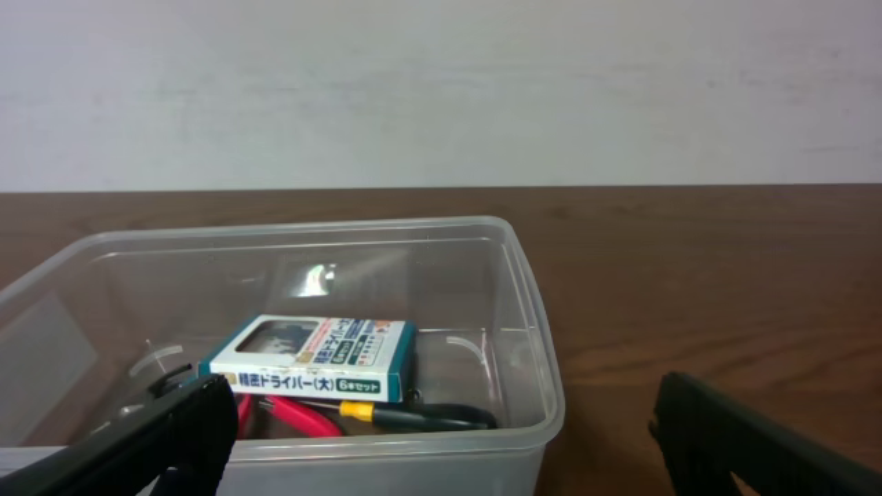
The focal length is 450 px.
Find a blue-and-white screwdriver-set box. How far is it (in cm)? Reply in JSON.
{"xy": [308, 357], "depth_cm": 29.4}
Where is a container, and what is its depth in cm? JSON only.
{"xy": [132, 302], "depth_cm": 34.5}
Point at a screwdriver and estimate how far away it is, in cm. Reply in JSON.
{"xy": [436, 418], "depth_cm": 27.5}
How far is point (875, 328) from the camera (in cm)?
34.7
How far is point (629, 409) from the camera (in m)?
0.293
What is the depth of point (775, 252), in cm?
44.4
